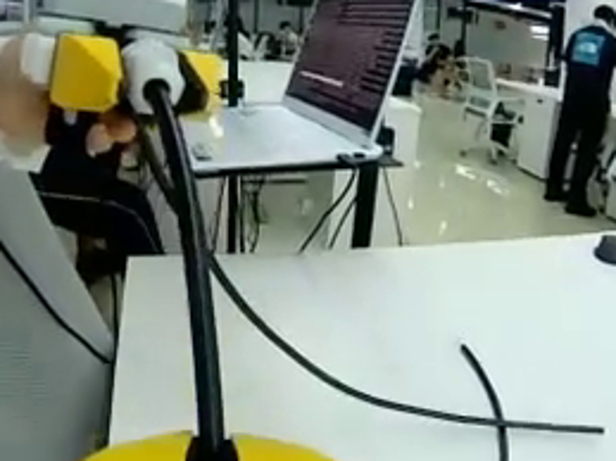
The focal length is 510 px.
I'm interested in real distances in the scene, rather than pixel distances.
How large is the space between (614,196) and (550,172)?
1.956ft

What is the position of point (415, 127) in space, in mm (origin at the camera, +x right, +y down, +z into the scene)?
(500, -466, 2238)

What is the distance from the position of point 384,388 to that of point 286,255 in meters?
0.285

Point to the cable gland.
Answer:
(151,67)

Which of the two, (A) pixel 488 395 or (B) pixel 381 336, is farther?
(B) pixel 381 336

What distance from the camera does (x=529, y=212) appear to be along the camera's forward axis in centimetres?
331.0

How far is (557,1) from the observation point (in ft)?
17.276

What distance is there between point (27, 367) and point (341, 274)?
1.384ft

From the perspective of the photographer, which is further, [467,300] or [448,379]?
[467,300]

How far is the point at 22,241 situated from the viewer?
1.213 feet

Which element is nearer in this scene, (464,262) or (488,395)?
(488,395)

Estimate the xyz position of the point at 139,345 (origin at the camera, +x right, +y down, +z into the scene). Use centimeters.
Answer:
(-16.6, 11.7, 47.2)

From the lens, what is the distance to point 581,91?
124.99 inches

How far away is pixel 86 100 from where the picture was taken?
0.153 meters

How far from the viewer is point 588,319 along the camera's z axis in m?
0.589

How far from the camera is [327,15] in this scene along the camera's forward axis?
32.61 inches

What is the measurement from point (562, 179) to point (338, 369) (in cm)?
364.8

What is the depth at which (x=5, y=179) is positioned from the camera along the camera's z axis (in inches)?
14.63
